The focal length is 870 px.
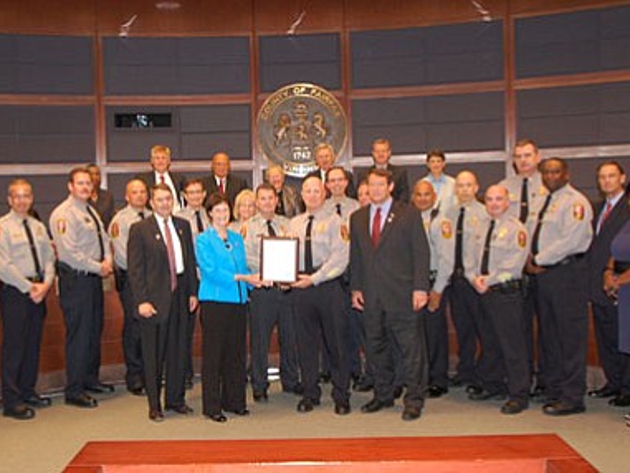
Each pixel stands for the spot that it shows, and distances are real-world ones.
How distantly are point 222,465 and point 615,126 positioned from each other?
25.6ft

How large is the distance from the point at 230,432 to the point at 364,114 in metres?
4.80

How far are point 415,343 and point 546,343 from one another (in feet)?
3.36

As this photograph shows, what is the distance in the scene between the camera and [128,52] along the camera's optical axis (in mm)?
9285

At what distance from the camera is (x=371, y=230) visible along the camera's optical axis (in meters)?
6.03

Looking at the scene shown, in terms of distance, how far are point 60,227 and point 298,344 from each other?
2.02 metres

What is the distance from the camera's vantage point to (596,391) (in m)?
6.75

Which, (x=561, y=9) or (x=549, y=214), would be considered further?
(x=561, y=9)

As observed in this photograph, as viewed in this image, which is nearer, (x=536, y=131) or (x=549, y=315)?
(x=549, y=315)

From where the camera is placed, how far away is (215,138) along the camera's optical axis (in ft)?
31.1

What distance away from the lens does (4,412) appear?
241 inches

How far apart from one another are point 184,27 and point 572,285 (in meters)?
5.21

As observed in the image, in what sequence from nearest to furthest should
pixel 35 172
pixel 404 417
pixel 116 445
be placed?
pixel 116 445 < pixel 404 417 < pixel 35 172

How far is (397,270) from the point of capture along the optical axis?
5952 mm

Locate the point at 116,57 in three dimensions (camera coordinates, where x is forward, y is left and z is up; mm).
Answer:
(9261, 2148, 1944)

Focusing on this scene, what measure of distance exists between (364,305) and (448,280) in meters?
0.81

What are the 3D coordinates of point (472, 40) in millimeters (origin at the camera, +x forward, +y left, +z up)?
(9310, -1659, 2077)

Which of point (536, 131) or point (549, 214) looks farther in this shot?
point (536, 131)

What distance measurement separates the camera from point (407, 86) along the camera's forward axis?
31.0ft

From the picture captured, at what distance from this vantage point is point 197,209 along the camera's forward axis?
7.05m

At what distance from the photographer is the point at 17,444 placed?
5284 mm

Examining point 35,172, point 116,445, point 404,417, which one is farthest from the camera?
point 35,172

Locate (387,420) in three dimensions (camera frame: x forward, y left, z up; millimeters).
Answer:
(5912, -490, -1249)
